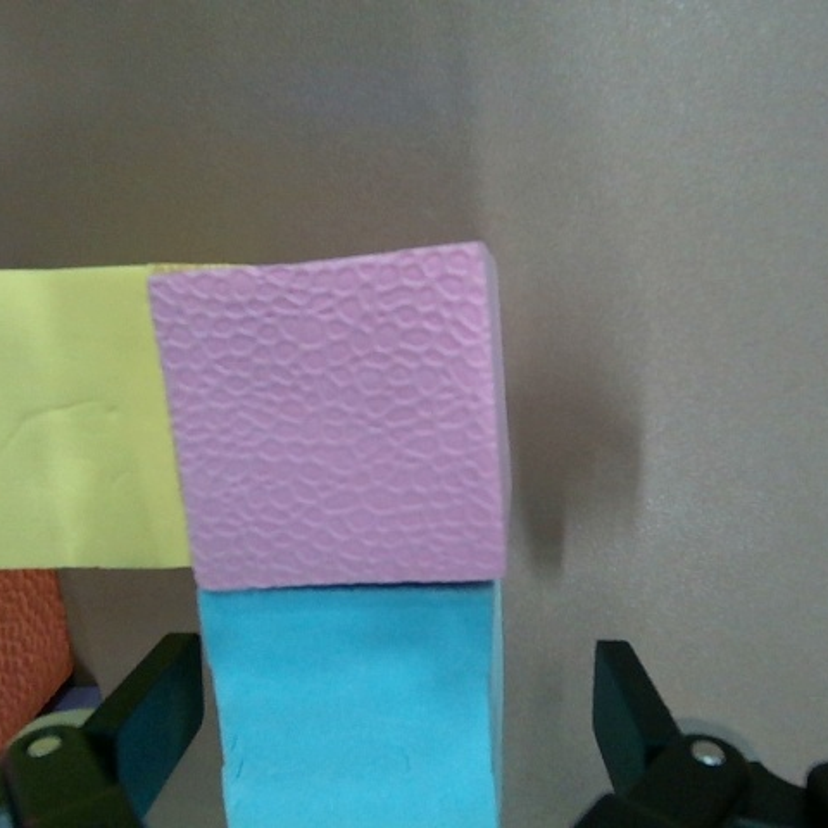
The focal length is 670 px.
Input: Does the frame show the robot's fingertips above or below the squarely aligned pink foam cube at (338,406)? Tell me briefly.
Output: In the frame, the robot's fingertips are below the squarely aligned pink foam cube at (338,406).
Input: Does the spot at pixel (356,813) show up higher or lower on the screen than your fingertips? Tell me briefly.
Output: In the photo, the spot at pixel (356,813) appears lower than the fingertips.
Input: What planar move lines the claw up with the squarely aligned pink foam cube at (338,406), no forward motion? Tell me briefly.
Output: It needs 7 mm left and 69 mm up.
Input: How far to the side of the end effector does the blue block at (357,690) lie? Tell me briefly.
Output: 6 mm left.
